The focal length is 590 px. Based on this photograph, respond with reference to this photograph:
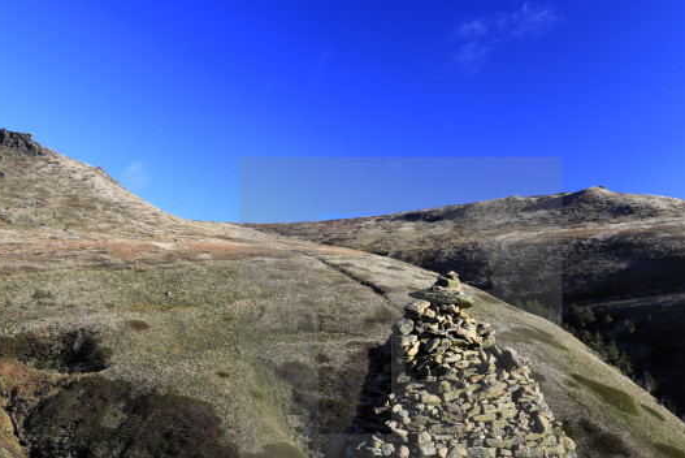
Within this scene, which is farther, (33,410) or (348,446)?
(33,410)

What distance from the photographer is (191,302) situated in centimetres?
7739

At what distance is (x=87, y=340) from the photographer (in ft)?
214

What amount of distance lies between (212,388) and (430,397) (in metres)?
48.3

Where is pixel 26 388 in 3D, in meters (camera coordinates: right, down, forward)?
(-29.80, 15.75, 58.67)

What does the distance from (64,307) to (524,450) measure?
7359 cm

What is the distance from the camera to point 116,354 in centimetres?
6241

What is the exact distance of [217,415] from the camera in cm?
5224

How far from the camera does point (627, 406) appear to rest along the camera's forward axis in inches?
2189

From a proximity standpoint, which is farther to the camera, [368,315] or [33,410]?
[368,315]

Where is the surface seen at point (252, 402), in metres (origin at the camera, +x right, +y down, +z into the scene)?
(-8.05, 16.37, 54.33)

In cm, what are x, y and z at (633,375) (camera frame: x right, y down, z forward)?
(3753, 1907, 7126)

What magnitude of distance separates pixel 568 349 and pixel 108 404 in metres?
50.2

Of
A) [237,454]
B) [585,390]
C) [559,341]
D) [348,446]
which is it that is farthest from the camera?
[559,341]

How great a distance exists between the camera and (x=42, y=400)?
186ft

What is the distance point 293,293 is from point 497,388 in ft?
226

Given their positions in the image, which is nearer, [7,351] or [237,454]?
[237,454]

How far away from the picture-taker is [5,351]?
212 ft

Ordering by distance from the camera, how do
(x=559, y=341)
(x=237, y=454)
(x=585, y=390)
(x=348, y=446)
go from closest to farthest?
(x=348, y=446) < (x=237, y=454) < (x=585, y=390) < (x=559, y=341)

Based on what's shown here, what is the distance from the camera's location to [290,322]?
233ft

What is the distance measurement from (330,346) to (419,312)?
171ft

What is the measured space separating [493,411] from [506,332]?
5817 cm

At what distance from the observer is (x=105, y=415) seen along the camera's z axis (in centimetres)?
5291
